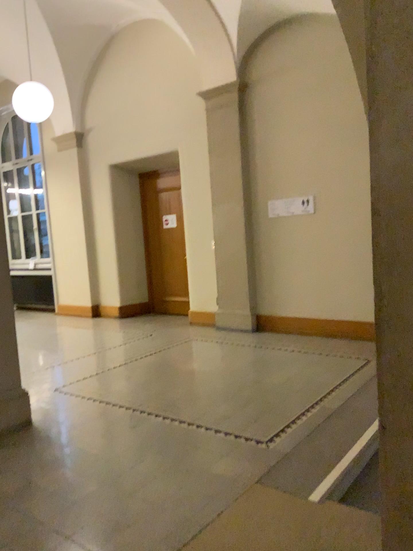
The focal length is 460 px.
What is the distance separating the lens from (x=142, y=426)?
129 inches

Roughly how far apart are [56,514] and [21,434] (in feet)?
3.72

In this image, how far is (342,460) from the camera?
260 centimetres

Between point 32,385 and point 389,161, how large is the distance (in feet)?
13.0

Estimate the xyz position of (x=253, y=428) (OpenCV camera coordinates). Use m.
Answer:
(0.33, 1.10, 3.16)

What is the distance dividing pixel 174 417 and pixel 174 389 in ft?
1.95

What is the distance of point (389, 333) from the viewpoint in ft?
3.95

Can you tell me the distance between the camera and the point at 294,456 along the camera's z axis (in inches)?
106

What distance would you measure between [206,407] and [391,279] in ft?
8.72

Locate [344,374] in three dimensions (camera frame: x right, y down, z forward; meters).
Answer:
(1.25, 0.95, 4.12)

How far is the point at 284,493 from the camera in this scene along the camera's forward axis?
7.79ft

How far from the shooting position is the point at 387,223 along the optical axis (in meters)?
1.19

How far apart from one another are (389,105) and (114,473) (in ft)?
7.85

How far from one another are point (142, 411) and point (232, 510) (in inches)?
57.6

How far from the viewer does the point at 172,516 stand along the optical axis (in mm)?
2219

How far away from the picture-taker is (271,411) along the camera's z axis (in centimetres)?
345

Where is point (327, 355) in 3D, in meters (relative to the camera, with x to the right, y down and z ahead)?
(1.30, 0.92, 4.91)

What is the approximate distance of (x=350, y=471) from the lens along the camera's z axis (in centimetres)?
258
